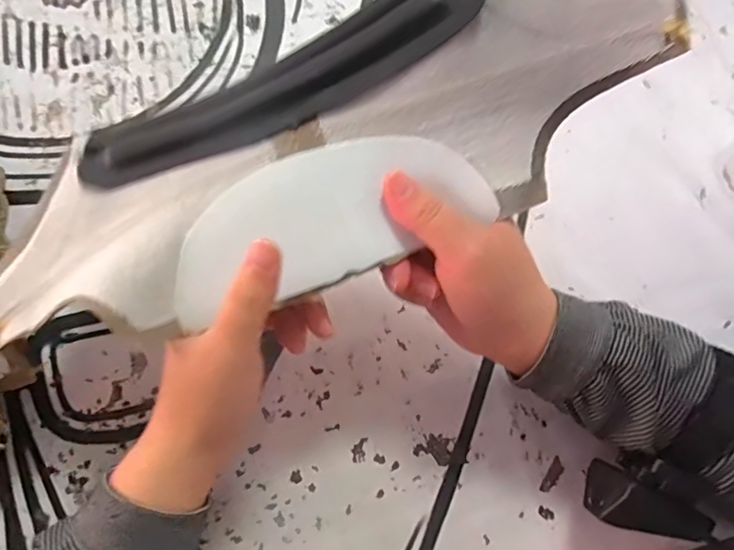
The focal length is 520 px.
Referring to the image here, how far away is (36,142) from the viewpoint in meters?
0.40

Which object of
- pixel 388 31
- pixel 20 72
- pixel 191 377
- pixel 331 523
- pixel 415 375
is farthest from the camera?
pixel 20 72

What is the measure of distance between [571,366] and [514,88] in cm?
15.0

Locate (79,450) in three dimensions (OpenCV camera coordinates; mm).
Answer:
(-185, 113, 327)

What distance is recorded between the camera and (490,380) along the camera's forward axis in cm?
36.2

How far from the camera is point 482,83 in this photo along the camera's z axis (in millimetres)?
274

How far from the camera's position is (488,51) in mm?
271

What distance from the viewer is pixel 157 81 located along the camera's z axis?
1.406 feet

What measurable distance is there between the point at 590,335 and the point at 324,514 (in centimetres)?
19.0

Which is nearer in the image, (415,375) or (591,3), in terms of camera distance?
(591,3)

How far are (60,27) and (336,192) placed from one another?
34.1cm

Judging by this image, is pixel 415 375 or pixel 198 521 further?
pixel 415 375

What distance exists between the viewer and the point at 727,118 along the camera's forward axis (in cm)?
45.9

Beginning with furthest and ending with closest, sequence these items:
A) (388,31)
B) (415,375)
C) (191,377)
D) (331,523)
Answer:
(415,375), (331,523), (388,31), (191,377)

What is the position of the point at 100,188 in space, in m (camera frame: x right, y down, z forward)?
(-0.142, -0.046, 0.274)

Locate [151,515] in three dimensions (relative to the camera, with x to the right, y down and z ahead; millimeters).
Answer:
(-105, 117, 248)

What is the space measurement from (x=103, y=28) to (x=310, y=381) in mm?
352

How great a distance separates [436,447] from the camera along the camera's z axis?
1.134ft

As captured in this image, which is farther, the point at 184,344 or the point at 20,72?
the point at 20,72

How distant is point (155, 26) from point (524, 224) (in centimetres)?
35.3

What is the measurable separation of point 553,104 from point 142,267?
22.2 centimetres

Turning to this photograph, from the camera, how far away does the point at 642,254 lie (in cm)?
40.7

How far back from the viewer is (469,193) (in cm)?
27.7
